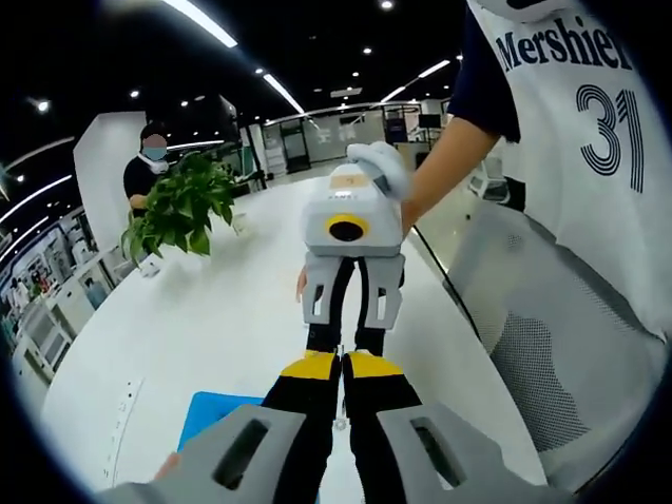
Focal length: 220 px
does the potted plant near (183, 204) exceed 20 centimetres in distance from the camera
yes
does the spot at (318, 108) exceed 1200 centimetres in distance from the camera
no
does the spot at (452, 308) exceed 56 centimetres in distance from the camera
no
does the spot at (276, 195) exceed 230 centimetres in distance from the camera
no
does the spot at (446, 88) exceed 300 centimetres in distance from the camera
yes
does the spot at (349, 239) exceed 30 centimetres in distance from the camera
no
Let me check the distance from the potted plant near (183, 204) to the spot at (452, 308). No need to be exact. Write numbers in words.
sixty-one centimetres
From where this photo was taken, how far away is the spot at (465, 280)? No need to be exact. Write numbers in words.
thirty-four centimetres
